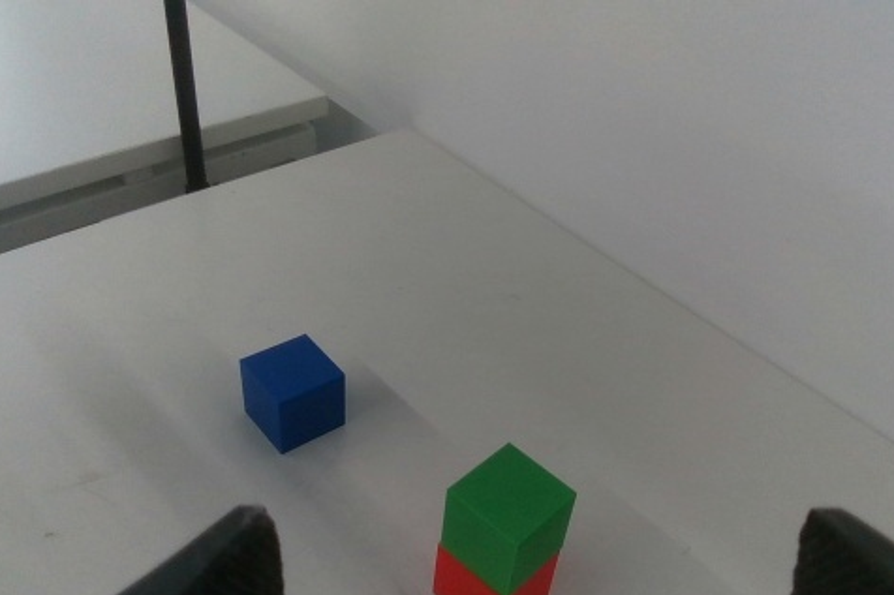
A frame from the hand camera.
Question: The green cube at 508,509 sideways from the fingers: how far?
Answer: 0.3 centimetres to the left

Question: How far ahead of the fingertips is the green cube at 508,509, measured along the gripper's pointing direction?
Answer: 28.5 centimetres

